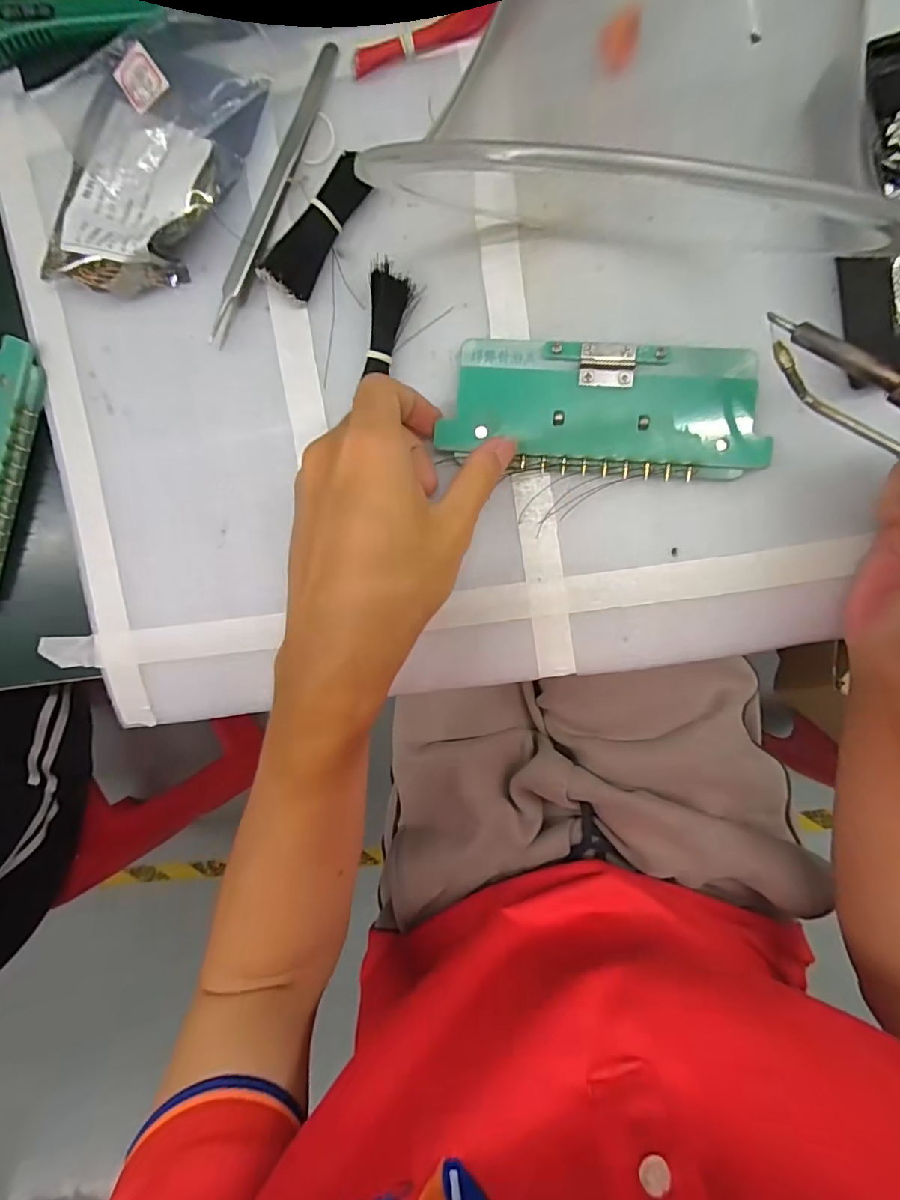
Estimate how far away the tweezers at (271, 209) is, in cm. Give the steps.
Edges: (333, 42), (213, 344)
Physical size across the view ≈ 15.9 cm
Apparent size = √((333 - 213)² + (344 - 42)²) = 325 px
Focal length ≈ 510 px
Depth = focal length × physical size / apparent size = 510 × 15.9 / 325 = 25.0 cm
